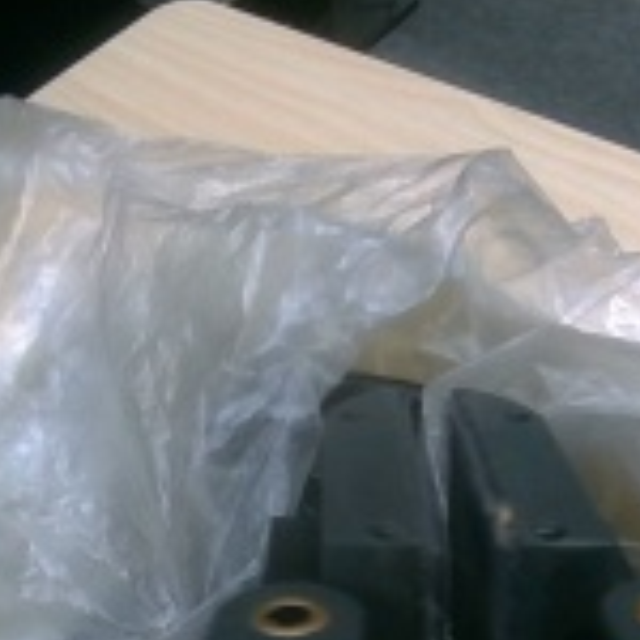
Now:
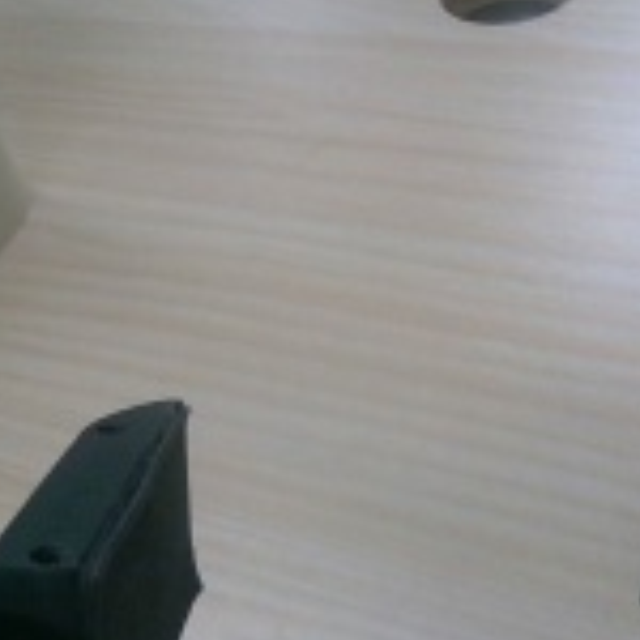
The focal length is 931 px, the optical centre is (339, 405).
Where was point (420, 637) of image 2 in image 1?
out of view
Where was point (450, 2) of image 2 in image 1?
out of view
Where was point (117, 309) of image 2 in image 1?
out of view
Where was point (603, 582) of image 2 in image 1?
out of view
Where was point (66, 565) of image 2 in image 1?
on the gripper
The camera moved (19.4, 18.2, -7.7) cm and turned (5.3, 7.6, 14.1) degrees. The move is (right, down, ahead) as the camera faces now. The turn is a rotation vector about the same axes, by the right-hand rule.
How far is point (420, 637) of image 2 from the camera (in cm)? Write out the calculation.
Same point in image 1: out of view, so can't triangulate
Estimated depth ≈ 19.0 cm
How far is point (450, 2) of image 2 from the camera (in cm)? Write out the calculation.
Same point in image 1: out of view, so can't triangulate
Estimated depth ≈ 34.8 cm
